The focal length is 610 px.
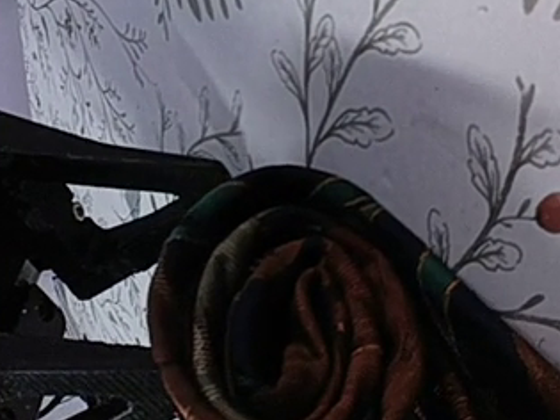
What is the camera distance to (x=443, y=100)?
0.295ft

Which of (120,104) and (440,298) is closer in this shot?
(440,298)

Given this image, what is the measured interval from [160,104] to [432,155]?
0.404ft

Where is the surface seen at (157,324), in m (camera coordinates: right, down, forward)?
(-0.020, 0.019, 0.097)

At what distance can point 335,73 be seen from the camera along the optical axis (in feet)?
0.366

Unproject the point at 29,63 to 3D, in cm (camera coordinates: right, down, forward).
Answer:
(-19.7, -11.1, 43.8)

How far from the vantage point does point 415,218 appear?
0.103m

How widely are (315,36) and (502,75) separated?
45mm

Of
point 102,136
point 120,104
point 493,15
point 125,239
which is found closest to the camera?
point 493,15

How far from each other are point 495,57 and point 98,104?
0.226 metres

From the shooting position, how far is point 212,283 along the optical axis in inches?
3.92

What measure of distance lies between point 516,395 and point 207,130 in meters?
0.114

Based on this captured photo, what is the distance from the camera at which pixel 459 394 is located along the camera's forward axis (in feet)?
0.308

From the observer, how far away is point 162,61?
0.187 meters

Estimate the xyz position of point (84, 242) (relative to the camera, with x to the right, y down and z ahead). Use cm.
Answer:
(-6.0, 1.1, 18.0)

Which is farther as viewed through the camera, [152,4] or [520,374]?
[152,4]

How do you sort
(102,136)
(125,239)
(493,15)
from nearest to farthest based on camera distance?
(493,15) < (125,239) < (102,136)

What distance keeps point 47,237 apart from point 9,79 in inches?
16.23

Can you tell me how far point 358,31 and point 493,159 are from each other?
0.114 ft

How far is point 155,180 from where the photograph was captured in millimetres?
150

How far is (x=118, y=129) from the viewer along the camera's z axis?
252mm

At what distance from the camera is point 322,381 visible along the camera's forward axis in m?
0.095
